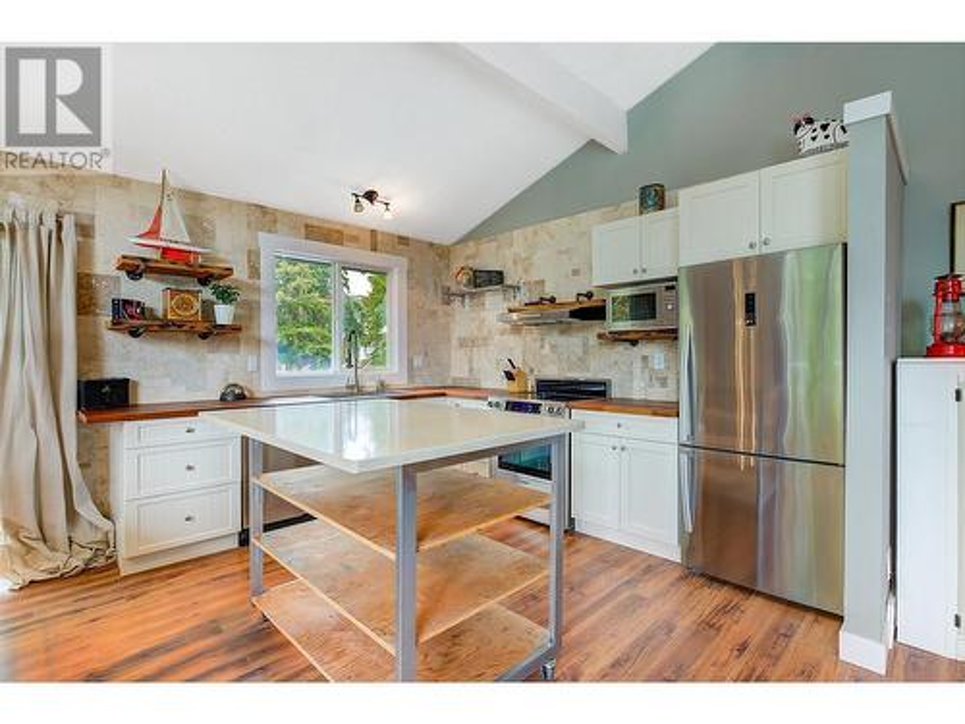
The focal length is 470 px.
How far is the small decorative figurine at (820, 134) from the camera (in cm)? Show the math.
Edges: (792, 134), (847, 134)
Physical span ≈ 26.9 cm
Span in pixels = 847 - 792 = 55 px
Distance from the camera = focal length * physical span / span in pixels = 470 * 26.9 / 55 = 229.9 cm
